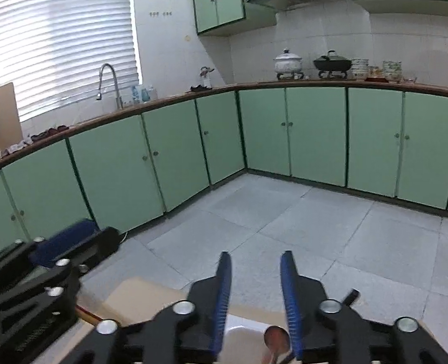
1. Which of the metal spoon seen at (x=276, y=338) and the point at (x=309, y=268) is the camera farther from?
point at (x=309, y=268)
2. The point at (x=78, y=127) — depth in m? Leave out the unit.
1.24
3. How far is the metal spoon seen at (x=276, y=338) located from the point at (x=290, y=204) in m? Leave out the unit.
1.52
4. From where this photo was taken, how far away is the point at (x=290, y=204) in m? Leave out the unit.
1.66
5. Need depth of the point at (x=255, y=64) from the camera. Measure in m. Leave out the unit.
2.39
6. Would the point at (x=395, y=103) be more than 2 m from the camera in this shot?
no
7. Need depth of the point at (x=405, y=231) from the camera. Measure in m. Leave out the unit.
1.14
